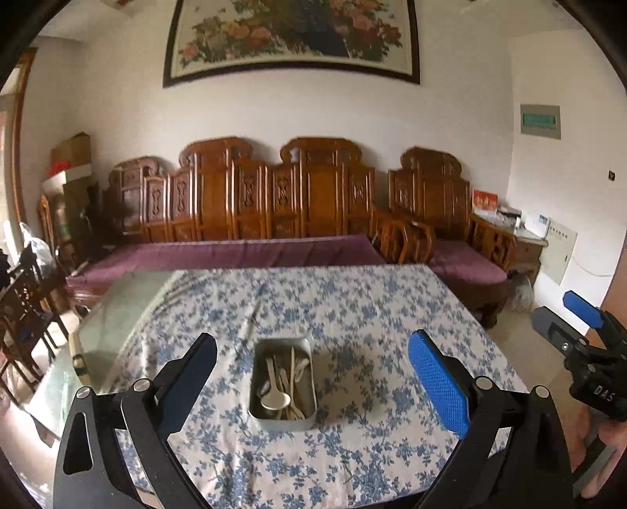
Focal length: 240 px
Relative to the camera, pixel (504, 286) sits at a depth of 44.1 inches.
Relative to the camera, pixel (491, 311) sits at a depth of 48.5 inches.
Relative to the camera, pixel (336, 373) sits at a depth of 19.9 inches.
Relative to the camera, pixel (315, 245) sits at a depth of 55.7 inches.
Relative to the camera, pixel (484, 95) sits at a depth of 48.0 inches.
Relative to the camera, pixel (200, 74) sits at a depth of 43.7 inches.
